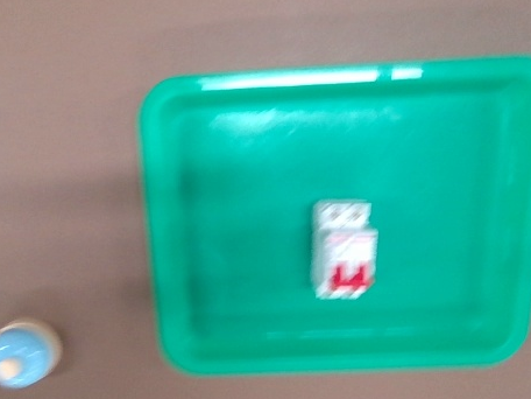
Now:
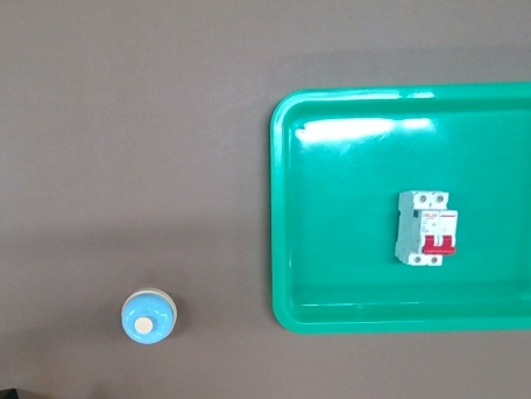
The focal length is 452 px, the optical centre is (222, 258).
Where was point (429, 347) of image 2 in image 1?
[359, 382]
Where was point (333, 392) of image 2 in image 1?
out of view
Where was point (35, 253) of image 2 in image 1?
out of view
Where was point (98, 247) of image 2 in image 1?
out of view
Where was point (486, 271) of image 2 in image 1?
[426, 294]
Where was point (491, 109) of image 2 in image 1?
[429, 92]
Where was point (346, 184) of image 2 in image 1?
[248, 193]
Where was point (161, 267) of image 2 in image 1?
[33, 296]
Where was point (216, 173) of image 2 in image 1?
[86, 182]
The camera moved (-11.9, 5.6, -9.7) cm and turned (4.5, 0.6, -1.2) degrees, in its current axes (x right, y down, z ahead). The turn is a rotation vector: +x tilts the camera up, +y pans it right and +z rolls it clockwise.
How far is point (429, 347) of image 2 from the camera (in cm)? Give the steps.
Same point in image 1: (359, 382)
Lens distortion: small
With the camera's turn undone = (359, 382) rotated by (-4.5, -0.6, 1.2) degrees = (354, 424)
Parallax in y = 424 - 347 = 77 px
Pixels from centre = 424 - 258 = 166 px
Depth = (focal length · move down - pixels from centre · move ahead) / parallax = (452 · 5.6 - 166 · (-9.7)) / 77 = (2531.2 - (-1610.2)) / 77 = 4141.4 / 77 = 53.8 cm
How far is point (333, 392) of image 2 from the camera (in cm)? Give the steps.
Same point in image 1: out of view, so can't triangulate
Depth ≈ 55.8 cm
